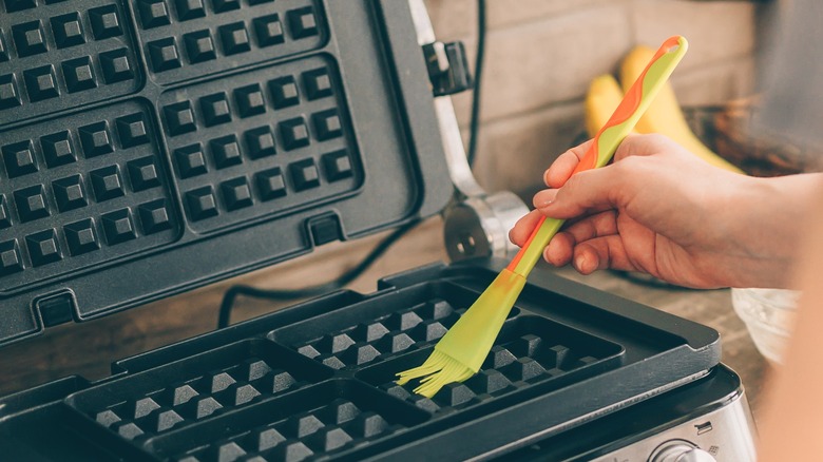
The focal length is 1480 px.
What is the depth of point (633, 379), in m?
0.630
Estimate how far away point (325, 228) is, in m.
0.771
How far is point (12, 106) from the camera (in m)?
0.713
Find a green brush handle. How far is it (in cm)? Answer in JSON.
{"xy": [609, 141], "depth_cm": 70.7}
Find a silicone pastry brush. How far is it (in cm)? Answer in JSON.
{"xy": [511, 280], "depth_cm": 69.4}
